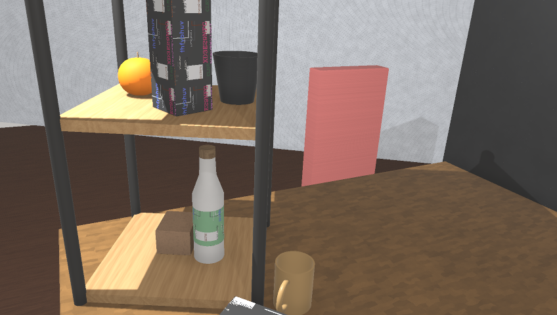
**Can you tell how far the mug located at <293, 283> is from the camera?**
Approximately 69.8cm.

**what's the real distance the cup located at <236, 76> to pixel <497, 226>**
Approximately 76.9cm.

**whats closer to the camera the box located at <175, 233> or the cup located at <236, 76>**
The cup.

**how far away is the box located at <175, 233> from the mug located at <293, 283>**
Approximately 26.8cm.

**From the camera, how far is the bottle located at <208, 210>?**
Approximately 77.9cm.

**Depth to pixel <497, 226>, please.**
Approximately 104.8cm.

